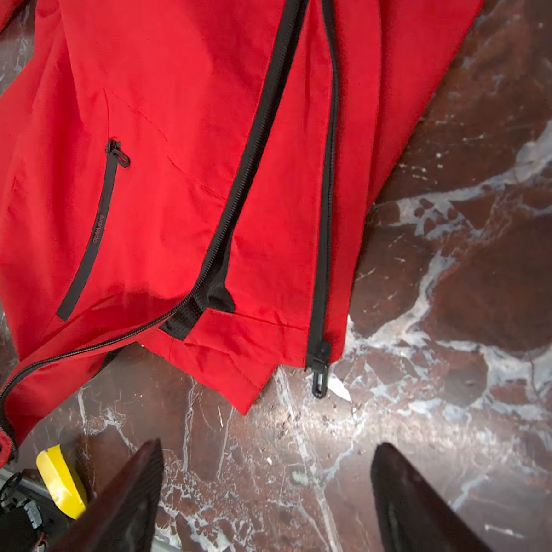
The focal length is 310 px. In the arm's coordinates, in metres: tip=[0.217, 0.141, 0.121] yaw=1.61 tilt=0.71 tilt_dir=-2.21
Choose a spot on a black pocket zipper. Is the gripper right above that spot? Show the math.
Black pocket zipper: pixel (116, 159)
Going straight down, the gripper lands at: (362, 358)
Offset right in the picture: about -0.207 m
Offset up in the picture: about 0.139 m
Picture right, in the arm's axes = (cos(yaw), sin(yaw)) = (cos(1.61), sin(1.61)) = (-0.039, 0.999)
Picture up, in the arm's axes = (-sin(yaw), cos(yaw)) = (-0.999, -0.039)
Move = offset right * picture right + offset up * picture up = -0.207 * (-0.039, 0.999) + 0.139 * (-0.999, -0.039) = (-0.131, -0.212) m
New position = tip + move = (0.217, 0.141) + (-0.131, -0.212) = (0.086, -0.071) m
Length of the move = sqrt((-0.131)^2 + (-0.212)^2) = 0.249 m
Lined up (within 0.02 m)? 0.249 >= 0.02, so no
